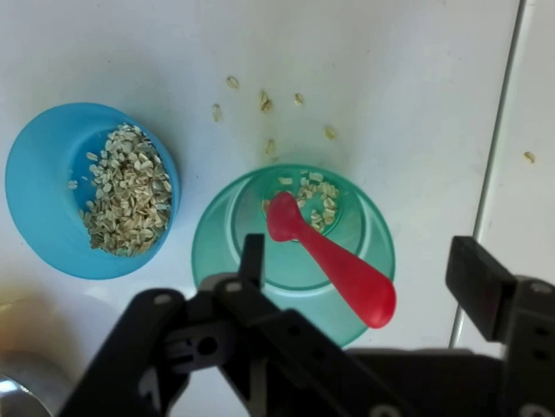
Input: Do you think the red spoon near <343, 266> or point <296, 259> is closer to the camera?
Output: the red spoon near <343, 266>
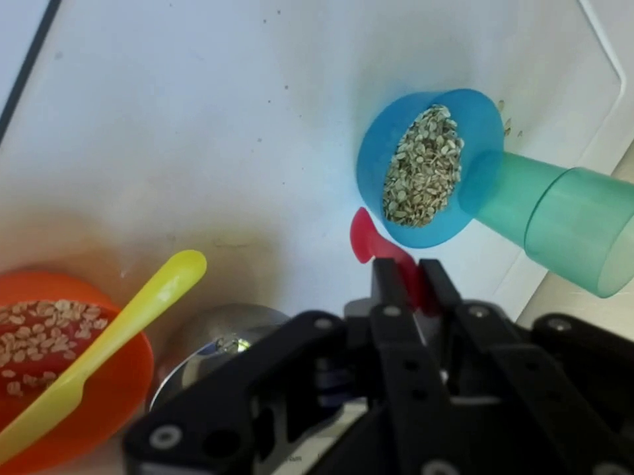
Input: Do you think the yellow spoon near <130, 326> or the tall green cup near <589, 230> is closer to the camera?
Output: the yellow spoon
